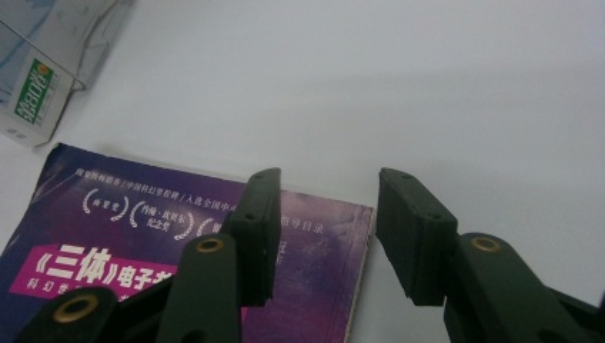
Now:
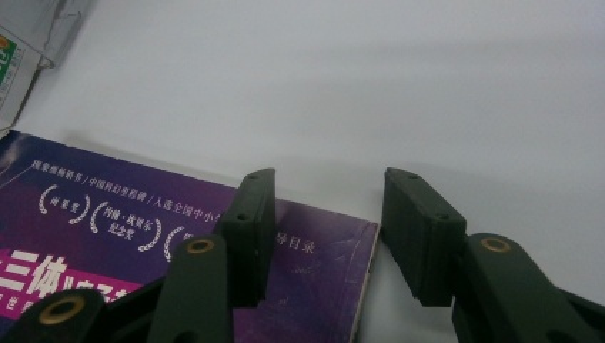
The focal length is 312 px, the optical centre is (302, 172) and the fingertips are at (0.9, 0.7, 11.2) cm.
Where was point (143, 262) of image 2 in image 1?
[179, 248]
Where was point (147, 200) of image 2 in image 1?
[180, 198]
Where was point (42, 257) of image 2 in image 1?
[88, 250]
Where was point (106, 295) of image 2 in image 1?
[148, 277]
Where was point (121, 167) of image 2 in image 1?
[155, 172]
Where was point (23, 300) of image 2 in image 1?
[73, 286]
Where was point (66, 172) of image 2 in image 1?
[106, 177]
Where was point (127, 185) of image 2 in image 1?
[161, 186]
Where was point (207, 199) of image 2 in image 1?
[232, 195]
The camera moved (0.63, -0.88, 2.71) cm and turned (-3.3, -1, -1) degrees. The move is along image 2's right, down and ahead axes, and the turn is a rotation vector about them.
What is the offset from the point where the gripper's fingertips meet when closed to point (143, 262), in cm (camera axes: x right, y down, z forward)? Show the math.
In image 1: (179, 248)
Lens distortion: small
With the camera's turn undone = (179, 248) rotated by (3.3, 1, 1) degrees = (186, 227)
Parallax in x = 186 − 143 = 43 px
Pixels from centre = 186 − 302 = -116 px
Depth = (focal length × move right − pixels from centre × move ahead) / parallax = (312 × 0.63 − (-116) × 2.71) / 43 = (196.56 − (-314.36)) / 43 = 510.92 / 43 = 11.9 cm
Right of the camera = (x − centre x) × depth / focal length = (143 − 302) × 11.9 / 312 = -6.1 cm
Down from the camera = (y − centre y) × depth / focal length = (262 − 172) × 11.9 / 312 = 3.4 cm
From the fingertips = (right, down, depth) − fingertips = (-6.1, 3.4, 11.9) − (0.9, 0.7, 11.2) = (-7.0, 2.7, 0.7) cm
Would closing now pinch that exact spot? no
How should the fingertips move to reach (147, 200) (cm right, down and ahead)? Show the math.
In image 1: (180, 198)
Lens distortion: small
With the camera's turn undone = (180, 198) rotated by (3.3, 1, 1) degrees = (186, 178)
Parallax in x = 186 − 147 = 39 px
Pixels from centre = 186 − 302 = -116 px
Depth = (focal length × move right − pixels from centre × move ahead) / parallax = (312 × 0.63 − (-116) × 2.71) / 39 = (196.56 − (-314.36)) / 39 = 510.92 / 39 = 13.1 cm
Right of the camera = (x − centre x) × depth / focal length = (147 − 302) × 13.1 / 312 = -6.5 cm
Down from the camera = (y − centre y) × depth / focal length = (200 − 172) × 13.1 / 312 = 1.2 cm
From the fingertips = (right, down, depth) − fingertips = (-6.5, 1.2, 13.1) − (0.9, 0.7, 11.2) = (-7.4, 0.5, 1.9) cm
Would closing now pinch that exact spot? no
